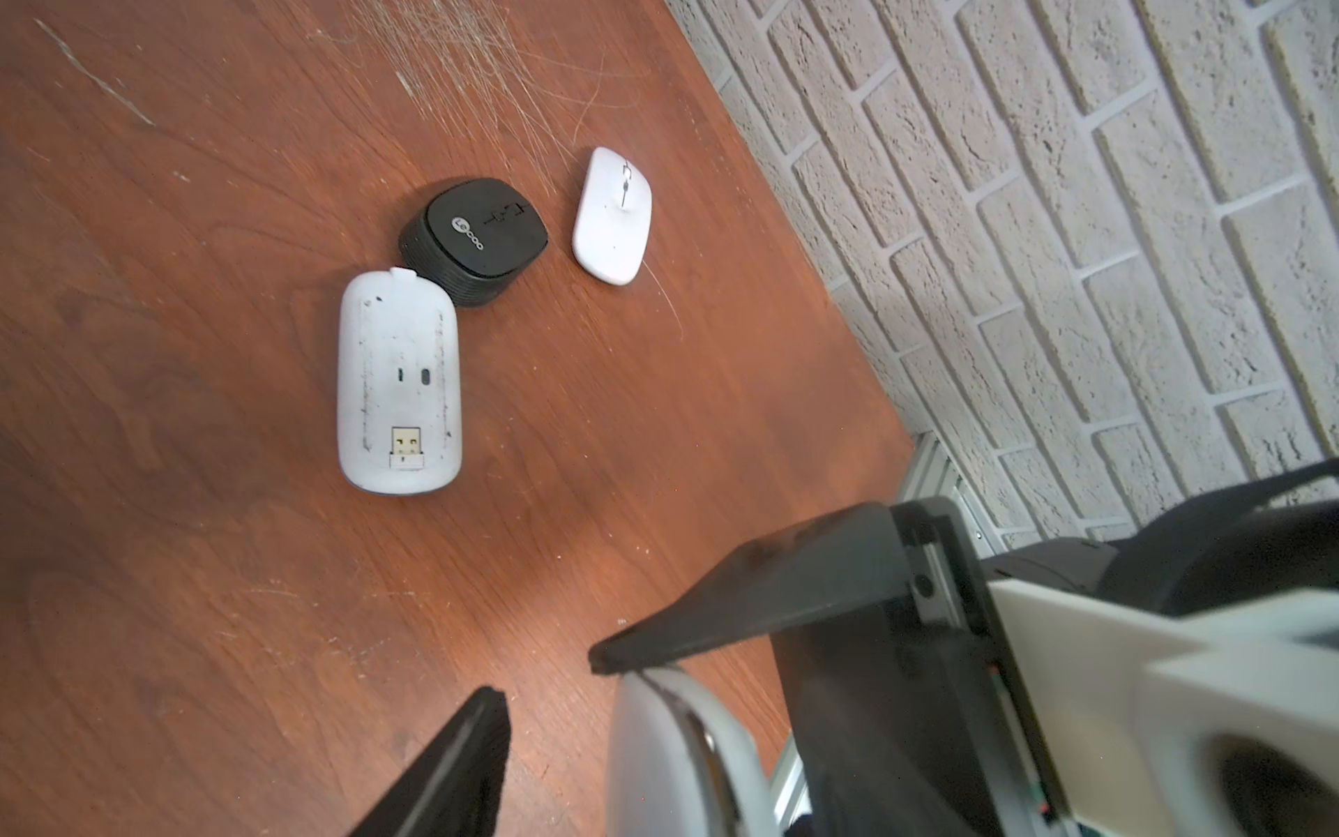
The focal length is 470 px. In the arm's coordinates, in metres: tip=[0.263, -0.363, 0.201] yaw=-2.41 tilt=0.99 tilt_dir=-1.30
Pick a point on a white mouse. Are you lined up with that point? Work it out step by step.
White mouse: at (611, 231)
Where the gripper would land if lowered straight down: (454, 655)
Error right in the image ≈ 0.065 m
Error up in the image ≈ 0.271 m
Image right, in the arm's axes = (cos(yaw), sin(yaw)) = (cos(-2.41), sin(-2.41)) = (-0.744, -0.668)
Image up, in the arm's axes = (-sin(yaw), cos(yaw)) = (0.668, -0.744)
Move = error right × image right + error up × image up = 0.065 × (-0.744, -0.668) + 0.271 × (0.668, -0.744) = (0.133, -0.245) m
New position = tip + move = (0.263, -0.363) + (0.133, -0.245) = (0.396, -0.608) m
Length of the move = √(0.133² + (-0.245)²) = 0.279 m
Lined up (within 0.02 m)? 0.279 ≥ 0.02, so no
